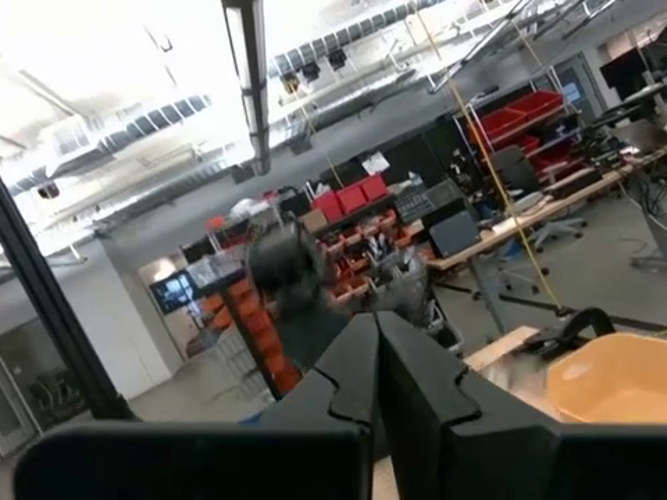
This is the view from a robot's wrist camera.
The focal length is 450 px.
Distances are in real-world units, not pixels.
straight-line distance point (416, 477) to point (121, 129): 4.12 m
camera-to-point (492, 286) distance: 2.85 m
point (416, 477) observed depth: 0.07 m
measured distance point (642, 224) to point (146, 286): 4.81 m
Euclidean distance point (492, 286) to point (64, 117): 3.49 m
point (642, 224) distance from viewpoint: 3.82 m
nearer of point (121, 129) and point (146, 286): point (121, 129)
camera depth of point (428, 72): 4.57 m
